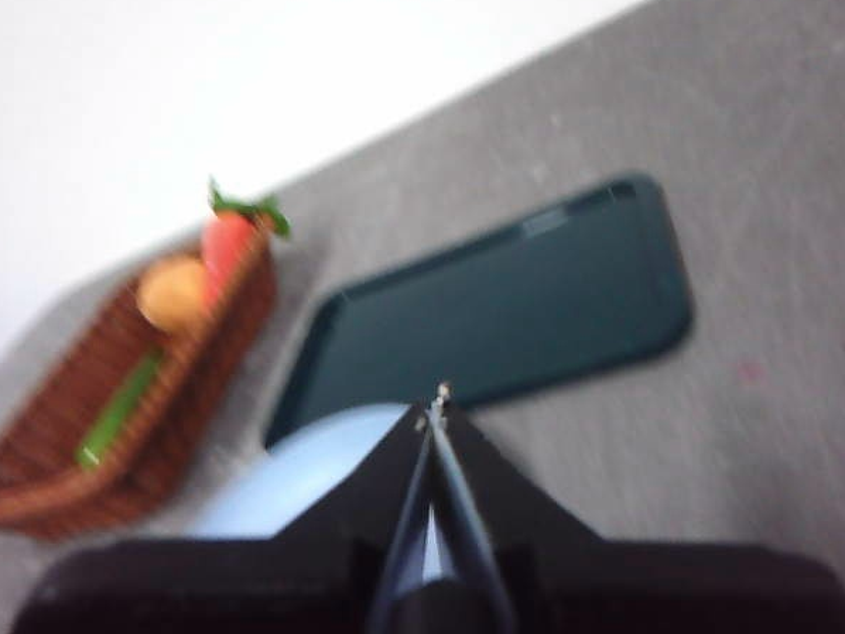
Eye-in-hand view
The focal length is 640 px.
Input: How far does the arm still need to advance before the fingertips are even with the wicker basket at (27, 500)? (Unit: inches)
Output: about 8.0 in
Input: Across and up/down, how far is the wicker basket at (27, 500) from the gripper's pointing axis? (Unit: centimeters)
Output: left by 24.0 cm; down by 17.9 cm
